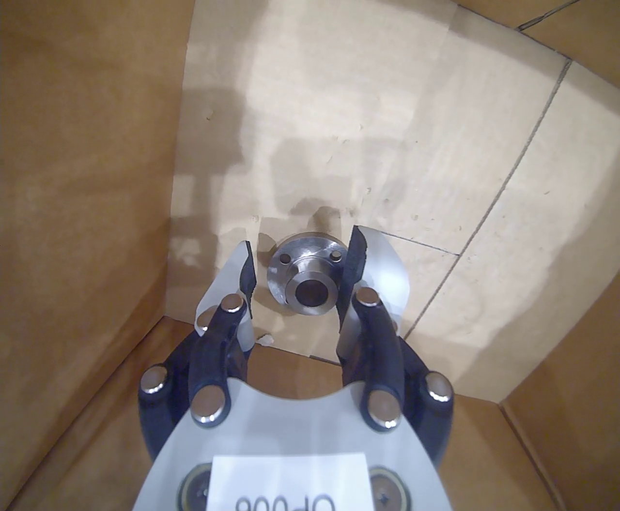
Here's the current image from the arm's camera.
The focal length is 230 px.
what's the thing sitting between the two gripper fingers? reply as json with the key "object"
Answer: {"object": "round metal flange with a short hollow neck"}
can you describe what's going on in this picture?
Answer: a robot gripper with two fingers is reaching down into a cardboard box. a shiny metal flange sits on the bottom of the box between the open fingers, and shadows fall across the pale cardboard around it.
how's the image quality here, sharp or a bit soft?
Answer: a bit soft and hazy
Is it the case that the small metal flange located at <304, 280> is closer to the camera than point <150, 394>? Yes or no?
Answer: No
